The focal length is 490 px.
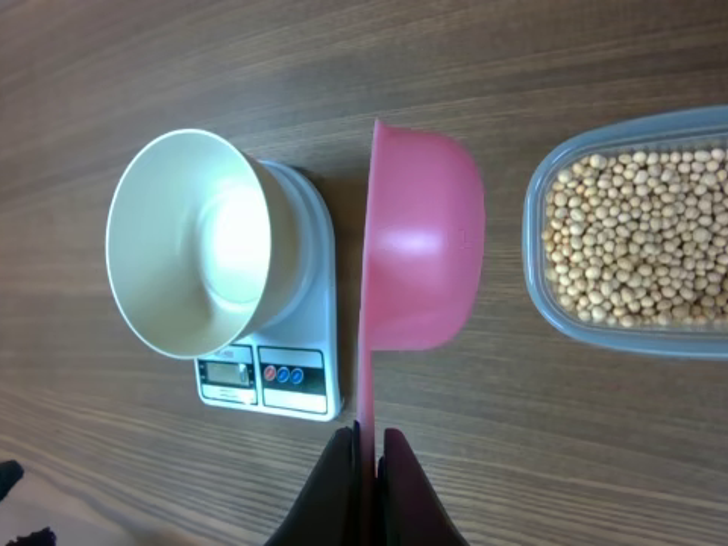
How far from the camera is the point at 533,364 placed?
343 millimetres

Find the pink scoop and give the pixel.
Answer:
(419, 241)

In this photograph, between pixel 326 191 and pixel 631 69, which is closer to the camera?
pixel 631 69

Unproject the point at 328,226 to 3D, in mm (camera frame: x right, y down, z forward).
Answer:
(-29, -37, 400)

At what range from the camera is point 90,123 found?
571mm

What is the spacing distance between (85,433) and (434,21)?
0.574m

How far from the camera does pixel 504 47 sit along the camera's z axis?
1.152ft

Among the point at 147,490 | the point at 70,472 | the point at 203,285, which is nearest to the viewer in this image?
the point at 203,285

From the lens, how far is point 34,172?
2.045 ft

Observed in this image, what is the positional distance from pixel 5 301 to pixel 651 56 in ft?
2.515

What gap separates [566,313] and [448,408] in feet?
0.454

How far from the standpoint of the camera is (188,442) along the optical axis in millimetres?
499

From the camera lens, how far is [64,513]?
0.597 metres

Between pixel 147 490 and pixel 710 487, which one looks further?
pixel 147 490

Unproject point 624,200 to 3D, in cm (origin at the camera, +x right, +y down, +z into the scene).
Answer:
(14.3, -4.0, 26.6)

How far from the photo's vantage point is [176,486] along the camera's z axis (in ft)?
1.664

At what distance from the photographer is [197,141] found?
14.14 inches

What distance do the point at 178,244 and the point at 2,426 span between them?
0.457 meters
